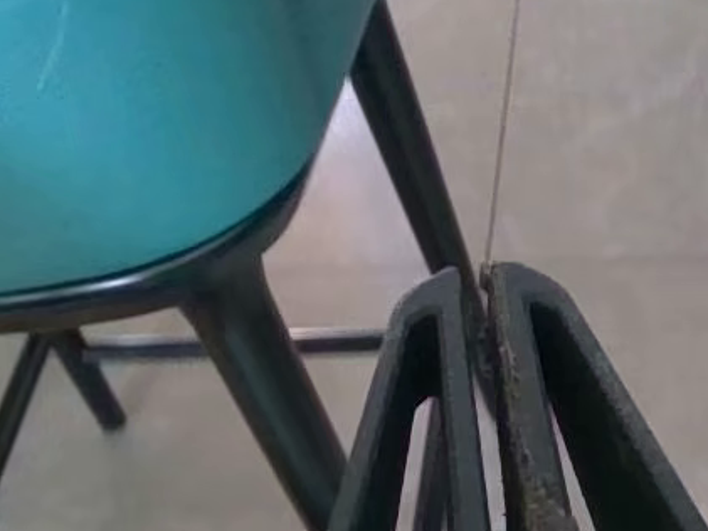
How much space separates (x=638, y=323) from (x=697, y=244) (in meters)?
0.128

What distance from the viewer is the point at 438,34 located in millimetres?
1508

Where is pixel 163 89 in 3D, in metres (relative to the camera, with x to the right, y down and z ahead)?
(-0.061, -0.056, 0.355)

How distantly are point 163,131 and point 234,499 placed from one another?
2.270 feet

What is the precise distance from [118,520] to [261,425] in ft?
1.794

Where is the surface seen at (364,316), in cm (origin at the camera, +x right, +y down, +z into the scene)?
(1.1, 5.5, 114.9)

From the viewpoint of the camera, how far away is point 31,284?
1.328ft

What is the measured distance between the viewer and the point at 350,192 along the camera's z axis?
4.272ft

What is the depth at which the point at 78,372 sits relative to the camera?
101.1 cm

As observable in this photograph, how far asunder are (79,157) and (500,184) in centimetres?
94.0

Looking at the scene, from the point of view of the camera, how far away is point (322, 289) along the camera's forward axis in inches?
46.81

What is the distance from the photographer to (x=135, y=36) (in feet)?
1.101

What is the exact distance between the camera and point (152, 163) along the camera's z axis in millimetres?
372

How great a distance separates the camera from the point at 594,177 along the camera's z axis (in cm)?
123.3

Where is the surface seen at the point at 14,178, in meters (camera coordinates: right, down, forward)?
(-0.109, -0.027, 0.356)

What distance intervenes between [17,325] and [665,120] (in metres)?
1.003

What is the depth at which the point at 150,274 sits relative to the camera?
0.413 meters
